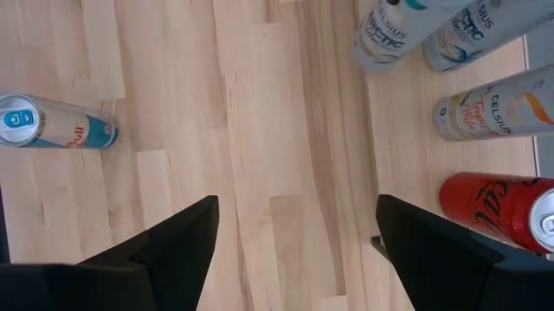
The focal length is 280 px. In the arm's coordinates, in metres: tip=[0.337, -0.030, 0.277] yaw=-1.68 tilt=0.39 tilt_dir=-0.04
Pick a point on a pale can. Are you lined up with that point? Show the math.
Pale can: pixel (505, 109)
Where the gripper would land: (289, 177)
Error right in the picture ≈ 0.182 m
Error up in the picture ≈ 0.064 m
Picture right, in the arm's axes = (cos(yaw), sin(yaw)) = (cos(-1.68), sin(-1.68)) = (-0.109, -0.994)
Picture up, in the arm's axes = (-sin(yaw), cos(yaw)) = (0.994, -0.109)
Move = error right × picture right + error up × picture up = 0.182 × (-0.109, -0.994) + 0.064 × (0.994, -0.109) = (0.044, -0.188) m
Target = tip + move = (0.337, -0.030) + (0.044, -0.188) = (0.381, -0.218) m
Distance to move = √(0.044² + (-0.188)²) = 0.193 m
Lined up (within 0.02 m)? 0.193 ≥ 0.02, so no
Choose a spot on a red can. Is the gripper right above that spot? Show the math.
Red can: pixel (500, 204)
Where the gripper would land: (289, 177)
Error right in the picture ≈ 0.189 m
Error up in the picture ≈ -0.019 m
Picture right, in the arm's axes = (cos(yaw), sin(yaw)) = (cos(-1.68), sin(-1.68)) = (-0.109, -0.994)
Picture up, in the arm's axes = (-sin(yaw), cos(yaw)) = (0.994, -0.109)
Move = error right × picture right + error up × picture up = 0.189 × (-0.109, -0.994) + (-0.019) × (0.994, -0.109) = (-0.039, -0.186) m
Target = tip + move = (0.337, -0.030) + (-0.039, -0.186) = (0.298, -0.216) m
Distance to move = √((-0.039)² + (-0.186)²) = 0.190 m
Lined up (within 0.02 m)? 0.190 ≥ 0.02, so no
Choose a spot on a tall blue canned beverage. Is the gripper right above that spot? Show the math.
Tall blue canned beverage: pixel (43, 123)
Where the gripper would land: (289, 177)
Error right in the picture ≈ -0.234 m
Error up in the picture ≈ 0.055 m
Picture right, in the arm's axes = (cos(yaw), sin(yaw)) = (cos(-1.68), sin(-1.68)) = (-0.109, -0.994)
Picture up, in the arm's axes = (-sin(yaw), cos(yaw)) = (0.994, -0.109)
Move = error right × picture right + error up × picture up = -0.234 × (-0.109, -0.994) + 0.055 × (0.994, -0.109) = (0.080, 0.227) m
Target = tip + move = (0.337, -0.030) + (0.080, 0.227) = (0.417, 0.197) m
Distance to move = √(0.080² + 0.227²) = 0.241 m
Lined up (within 0.02 m)? 0.241 ≥ 0.02, so no
